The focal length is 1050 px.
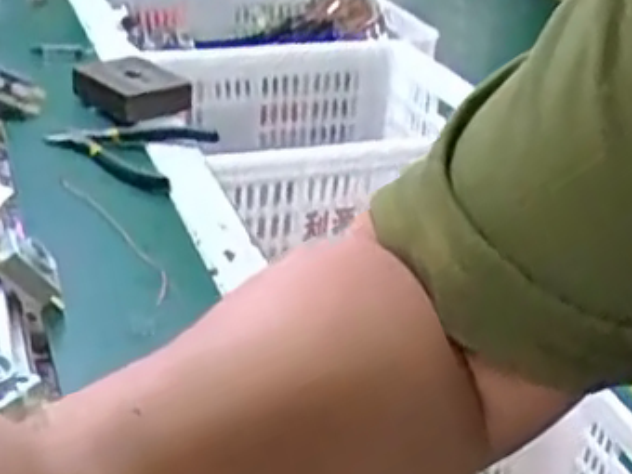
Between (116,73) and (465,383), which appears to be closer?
(465,383)

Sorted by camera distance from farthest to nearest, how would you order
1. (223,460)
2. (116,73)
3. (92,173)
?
1. (116,73)
2. (92,173)
3. (223,460)

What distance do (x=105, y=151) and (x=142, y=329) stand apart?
0.235m

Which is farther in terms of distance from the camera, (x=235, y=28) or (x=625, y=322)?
(x=235, y=28)

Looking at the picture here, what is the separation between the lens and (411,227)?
1.089 feet

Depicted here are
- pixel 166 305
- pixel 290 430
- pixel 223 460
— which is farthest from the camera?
pixel 166 305

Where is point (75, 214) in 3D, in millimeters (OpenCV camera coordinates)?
(-150, -14, 653)

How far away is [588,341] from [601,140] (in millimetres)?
62

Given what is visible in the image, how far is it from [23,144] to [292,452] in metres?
0.574

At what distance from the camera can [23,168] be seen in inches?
28.29

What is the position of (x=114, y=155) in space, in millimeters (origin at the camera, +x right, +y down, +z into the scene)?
(-147, -60, 763)

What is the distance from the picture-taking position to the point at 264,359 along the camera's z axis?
24.9 centimetres

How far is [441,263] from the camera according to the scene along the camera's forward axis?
0.320 m

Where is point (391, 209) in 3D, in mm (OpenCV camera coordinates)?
(24, -9, 344)

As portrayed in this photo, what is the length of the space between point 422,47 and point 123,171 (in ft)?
3.108

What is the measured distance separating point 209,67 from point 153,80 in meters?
0.582

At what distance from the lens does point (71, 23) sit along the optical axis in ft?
3.970

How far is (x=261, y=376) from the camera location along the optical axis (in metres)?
0.242

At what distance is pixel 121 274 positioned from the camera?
60.3 cm

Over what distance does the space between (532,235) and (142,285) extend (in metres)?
0.339

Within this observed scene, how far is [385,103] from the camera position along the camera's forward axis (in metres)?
1.574

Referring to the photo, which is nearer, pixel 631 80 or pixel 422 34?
pixel 631 80

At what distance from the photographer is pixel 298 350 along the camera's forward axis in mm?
264
